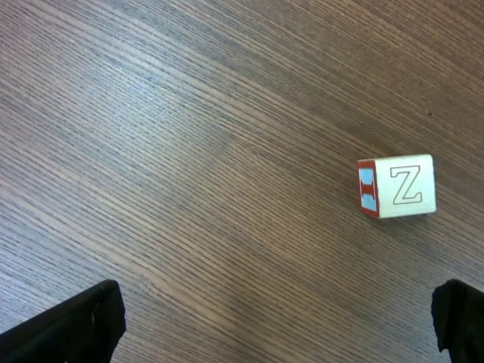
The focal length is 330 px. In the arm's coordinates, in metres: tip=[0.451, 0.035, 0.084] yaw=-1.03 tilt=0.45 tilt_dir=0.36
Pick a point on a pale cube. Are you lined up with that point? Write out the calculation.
Pale cube: at (396, 177)
Where the gripper would land: (268, 238)
Offset right in the picture ~ 0.062 m
Offset up in the picture ~ 0.036 m
Picture right, in the arm's axes = (cos(yaw), sin(yaw)) = (cos(-1.03), sin(-1.03)) = (0.515, -0.857)
Picture up, in the arm's axes = (-sin(yaw), cos(yaw)) = (0.857, 0.515)
Move = offset right * picture right + offset up * picture up = 0.062 * (0.515, -0.857) + 0.036 * (0.857, 0.515) = (0.063, -0.035) m
Target = tip + move = (0.451, 0.035) + (0.063, -0.035) = (0.514, 0.000) m
Distance to move = sqrt(0.063**2 + (-0.035)**2) = 0.072 m
Lined up (within 0.02 m)? 0.072 >= 0.02, so no
